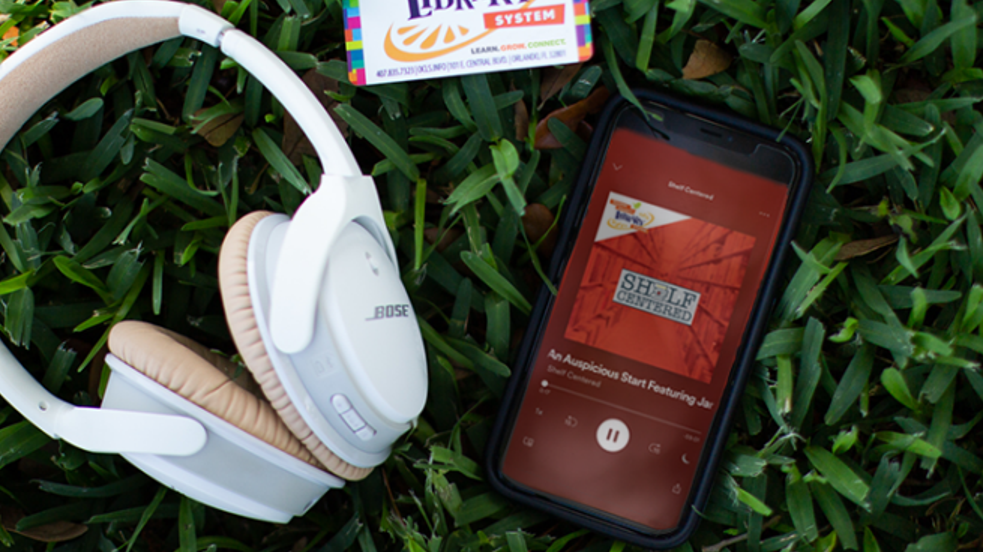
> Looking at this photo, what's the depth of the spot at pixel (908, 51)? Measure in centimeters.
Approx. 32.8 centimetres.
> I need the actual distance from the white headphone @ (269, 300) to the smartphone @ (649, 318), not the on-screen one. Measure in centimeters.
Approx. 14.1 centimetres.
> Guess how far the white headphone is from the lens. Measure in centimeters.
Approx. 28.6 centimetres.
